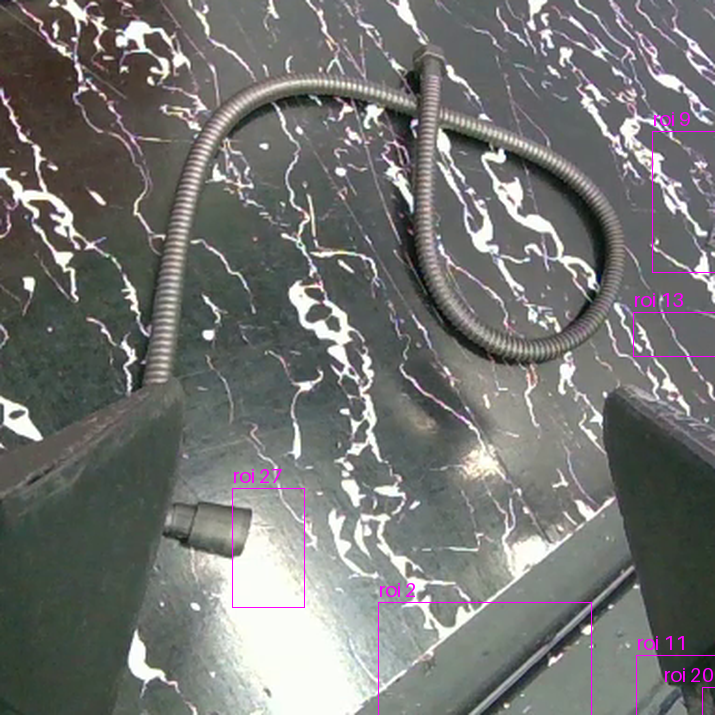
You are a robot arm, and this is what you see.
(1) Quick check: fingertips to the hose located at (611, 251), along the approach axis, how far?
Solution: 271 mm
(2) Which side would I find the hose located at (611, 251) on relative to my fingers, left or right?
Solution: right
